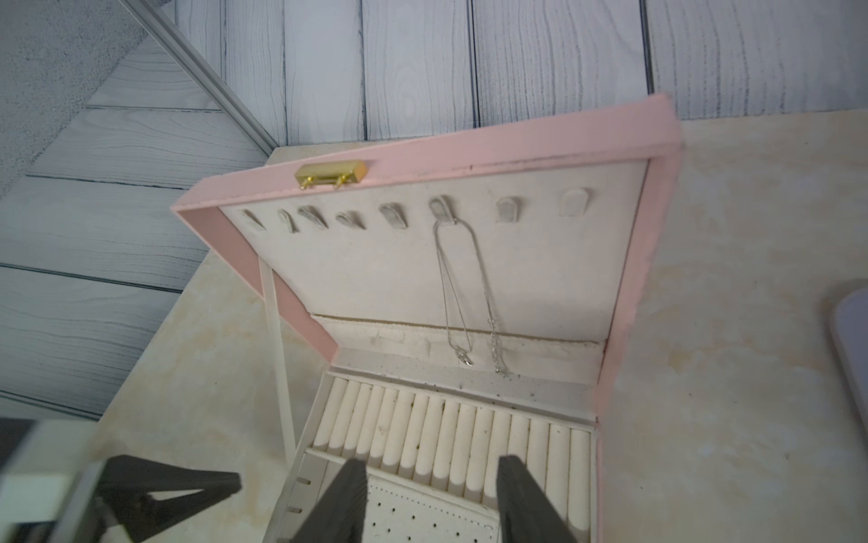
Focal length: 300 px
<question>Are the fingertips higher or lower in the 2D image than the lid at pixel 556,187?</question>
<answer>Lower.</answer>
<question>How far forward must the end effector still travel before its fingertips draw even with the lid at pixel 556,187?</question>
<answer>Around 5.6cm.</answer>
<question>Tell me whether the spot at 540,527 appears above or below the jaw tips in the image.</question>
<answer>Below.</answer>
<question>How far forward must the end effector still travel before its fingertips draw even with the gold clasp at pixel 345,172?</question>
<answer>Around 7.2cm.</answer>
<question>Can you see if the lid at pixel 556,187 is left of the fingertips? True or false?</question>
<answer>False.</answer>
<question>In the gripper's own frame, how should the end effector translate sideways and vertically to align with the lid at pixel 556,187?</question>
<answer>Right by 4.7cm / up by 6.8cm.</answer>
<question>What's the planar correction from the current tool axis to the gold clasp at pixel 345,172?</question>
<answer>Left by 3.7cm / up by 7.1cm.</answer>
